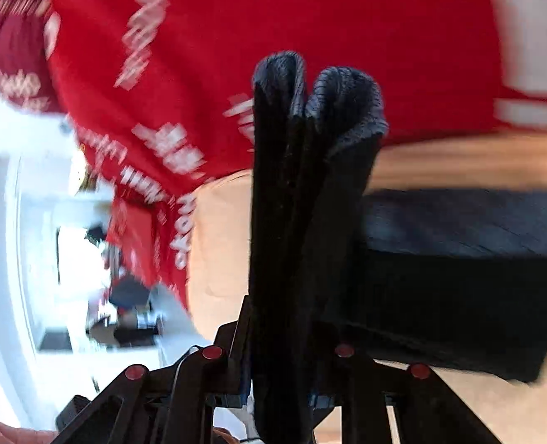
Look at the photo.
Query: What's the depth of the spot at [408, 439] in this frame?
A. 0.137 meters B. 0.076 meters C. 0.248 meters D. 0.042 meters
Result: D.
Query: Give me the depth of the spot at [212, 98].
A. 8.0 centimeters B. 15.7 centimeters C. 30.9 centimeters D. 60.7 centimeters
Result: C.
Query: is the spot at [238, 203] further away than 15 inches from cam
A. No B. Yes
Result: B.
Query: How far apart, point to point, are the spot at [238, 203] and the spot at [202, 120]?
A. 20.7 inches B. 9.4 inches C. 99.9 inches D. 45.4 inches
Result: B.
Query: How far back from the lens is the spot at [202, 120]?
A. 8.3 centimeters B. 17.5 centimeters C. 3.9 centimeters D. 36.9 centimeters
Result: D.
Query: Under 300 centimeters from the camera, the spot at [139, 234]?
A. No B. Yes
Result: B.
